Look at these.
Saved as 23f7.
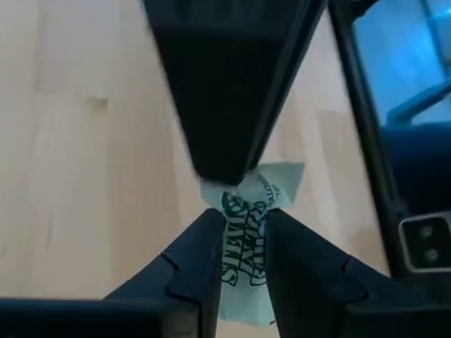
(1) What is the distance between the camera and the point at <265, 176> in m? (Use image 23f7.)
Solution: 0.106 m
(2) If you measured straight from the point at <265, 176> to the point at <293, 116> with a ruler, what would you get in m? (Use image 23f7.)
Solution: 0.234 m
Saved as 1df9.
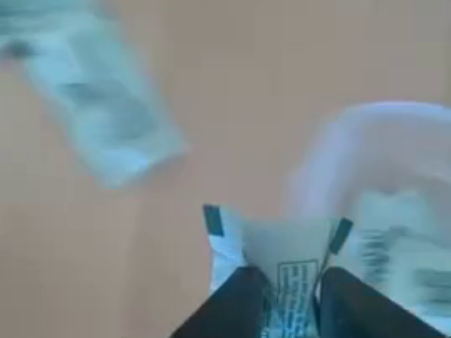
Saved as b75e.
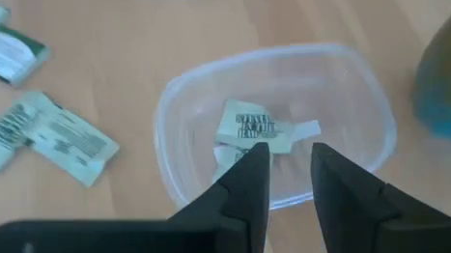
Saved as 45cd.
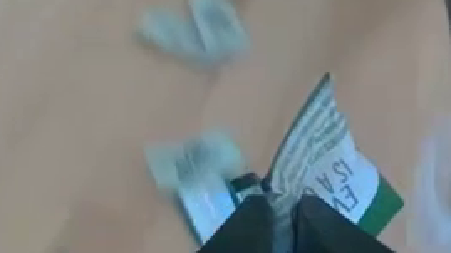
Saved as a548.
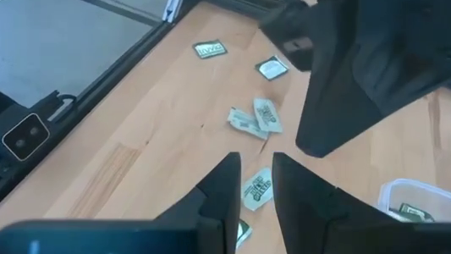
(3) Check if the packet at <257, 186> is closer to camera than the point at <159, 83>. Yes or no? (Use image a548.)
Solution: Yes
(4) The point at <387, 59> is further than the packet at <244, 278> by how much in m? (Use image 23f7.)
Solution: 1.228 m
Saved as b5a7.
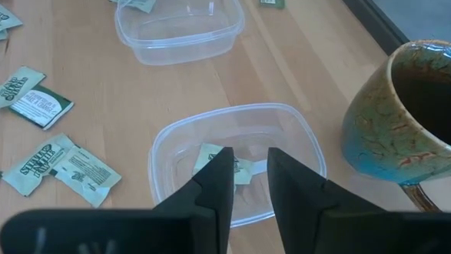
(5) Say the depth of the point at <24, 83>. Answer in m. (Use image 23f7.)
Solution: 0.233 m
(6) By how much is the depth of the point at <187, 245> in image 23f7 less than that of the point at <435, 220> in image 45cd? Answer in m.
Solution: 0.267 m
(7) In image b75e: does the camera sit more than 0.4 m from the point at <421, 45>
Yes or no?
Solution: No
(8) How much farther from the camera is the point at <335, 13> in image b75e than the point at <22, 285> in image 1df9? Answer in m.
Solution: 0.097 m
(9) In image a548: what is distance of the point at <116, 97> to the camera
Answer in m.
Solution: 0.389 m
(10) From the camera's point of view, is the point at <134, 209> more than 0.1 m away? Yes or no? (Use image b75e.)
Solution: Yes
